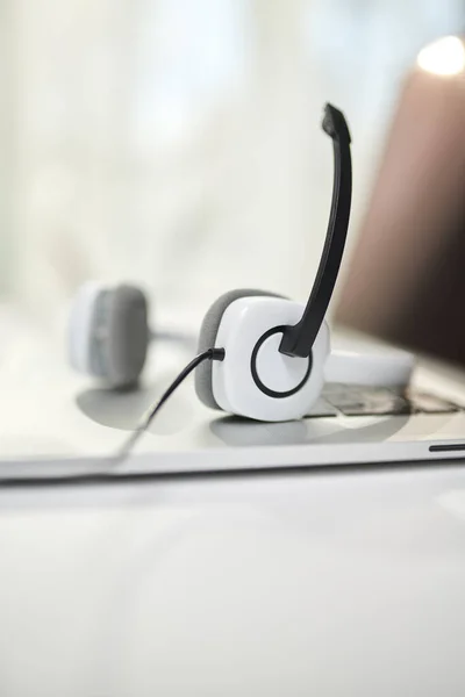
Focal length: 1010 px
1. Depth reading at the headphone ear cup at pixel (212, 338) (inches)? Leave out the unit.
19.6
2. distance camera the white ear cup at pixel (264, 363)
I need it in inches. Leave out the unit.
19.2
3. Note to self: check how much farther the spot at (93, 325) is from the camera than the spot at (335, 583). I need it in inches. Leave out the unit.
7.6
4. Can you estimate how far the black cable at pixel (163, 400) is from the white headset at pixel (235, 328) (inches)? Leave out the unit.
1.9
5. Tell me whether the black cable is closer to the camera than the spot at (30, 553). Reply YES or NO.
NO.
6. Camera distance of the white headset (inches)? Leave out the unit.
19.0
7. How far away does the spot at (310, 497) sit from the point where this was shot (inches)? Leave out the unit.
17.7
